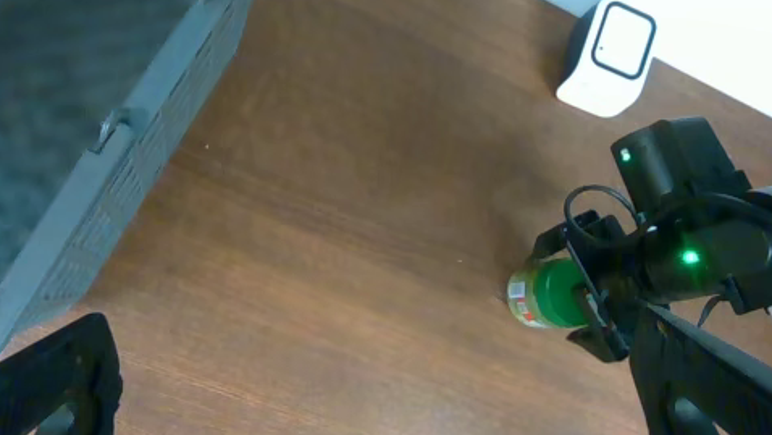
Measured from the camera, the jar @ x=546, y=298 is 48.6 centimeters away.
To line the gripper up with the jar @ x=546, y=298, it needs to move 15.6 centimeters right.
